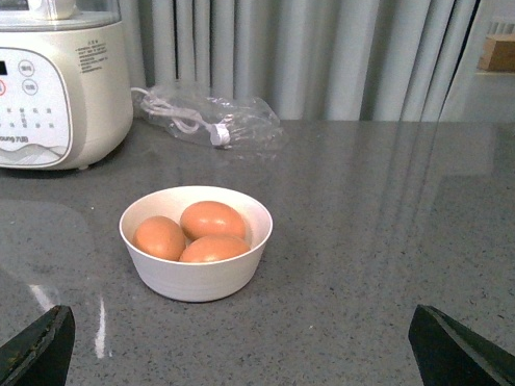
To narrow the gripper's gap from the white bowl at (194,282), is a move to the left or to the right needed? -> Left.
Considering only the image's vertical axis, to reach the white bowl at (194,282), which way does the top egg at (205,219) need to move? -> Down.
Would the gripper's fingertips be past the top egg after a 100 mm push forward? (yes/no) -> No.
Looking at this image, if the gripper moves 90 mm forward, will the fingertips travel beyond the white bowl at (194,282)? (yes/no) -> No.
